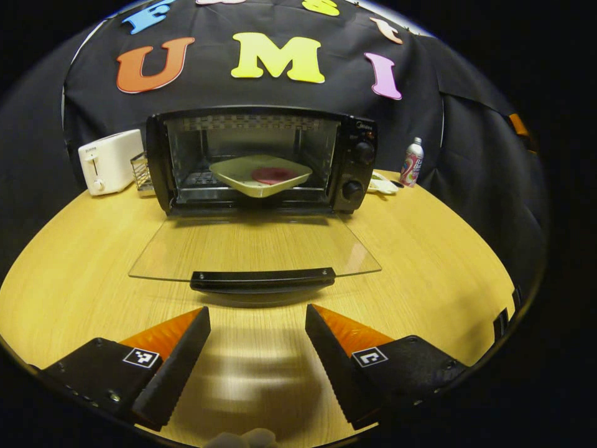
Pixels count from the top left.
Operator: Let me know the depth of the white toaster at pixel (111, 162). In m, please. Use a full sentence.
Robot: The white toaster at pixel (111, 162) appears at a camera distance of 0.261 m.
Operator: How much farther from the camera is the spray can at pixel (411, 163) than point (290, 112) (m)? Use a full sentence.
Robot: Relative to point (290, 112), the spray can at pixel (411, 163) is further back by 0.296 m.
Operator: Between point (313, 95) and the black electric oven at pixel (262, 158), what's closest to the camera? Use a full sentence.
Robot: In the depth comparison of point (313, 95) and the black electric oven at pixel (262, 158), the closer one is the black electric oven at pixel (262, 158).
